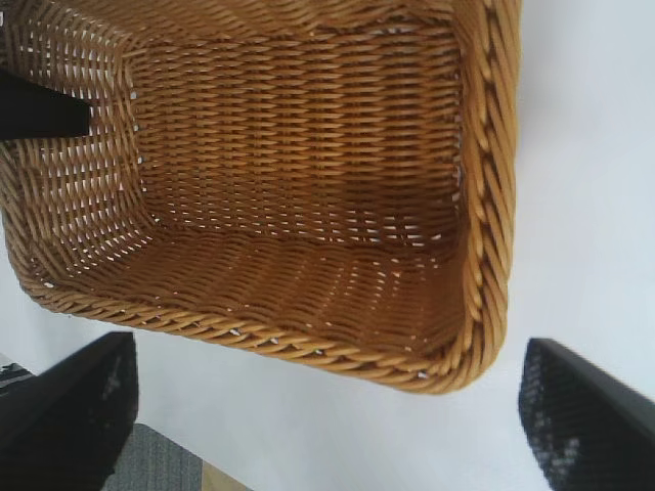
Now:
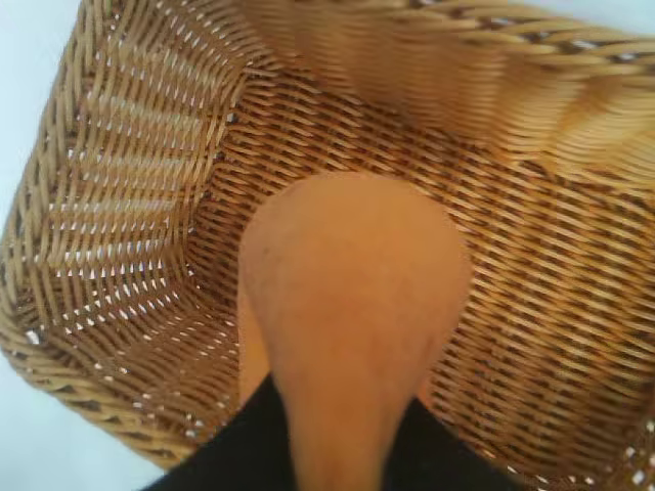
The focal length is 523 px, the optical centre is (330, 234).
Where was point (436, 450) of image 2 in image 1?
on the gripper
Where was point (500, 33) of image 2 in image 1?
out of view
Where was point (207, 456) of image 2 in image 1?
on the gripper
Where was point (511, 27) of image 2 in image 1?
out of view
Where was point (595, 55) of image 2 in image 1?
out of view
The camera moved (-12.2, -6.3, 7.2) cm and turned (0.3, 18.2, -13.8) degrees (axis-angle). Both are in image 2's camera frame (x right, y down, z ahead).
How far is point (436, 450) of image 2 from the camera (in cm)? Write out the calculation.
Same point in image 1: it moves with the camera, so can't triangulate
Depth ~ 7.4 cm
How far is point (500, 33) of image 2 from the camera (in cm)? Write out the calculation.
Same point in image 1: out of view, so can't triangulate
Depth ~ 16.1 cm
